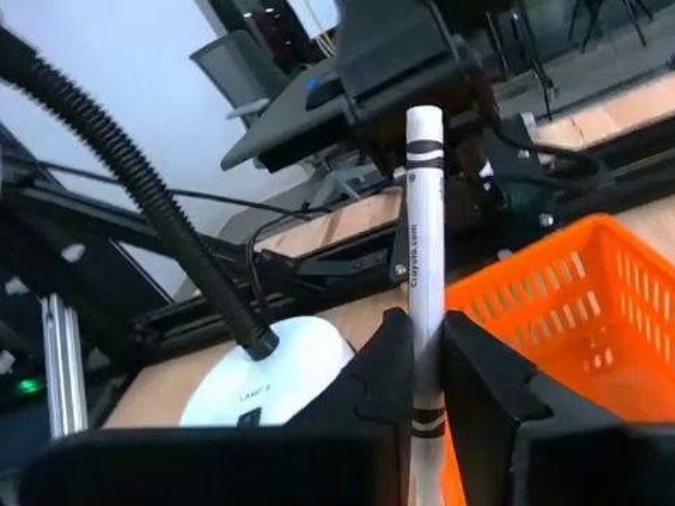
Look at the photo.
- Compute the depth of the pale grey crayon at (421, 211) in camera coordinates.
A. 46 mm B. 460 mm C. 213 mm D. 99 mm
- D
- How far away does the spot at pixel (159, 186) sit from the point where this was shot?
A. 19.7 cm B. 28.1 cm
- B
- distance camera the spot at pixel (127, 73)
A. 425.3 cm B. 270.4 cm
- B
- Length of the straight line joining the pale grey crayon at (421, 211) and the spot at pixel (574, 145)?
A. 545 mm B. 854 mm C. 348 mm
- C
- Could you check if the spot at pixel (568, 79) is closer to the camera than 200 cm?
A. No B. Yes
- A
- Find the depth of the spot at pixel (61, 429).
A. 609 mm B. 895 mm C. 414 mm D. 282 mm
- C
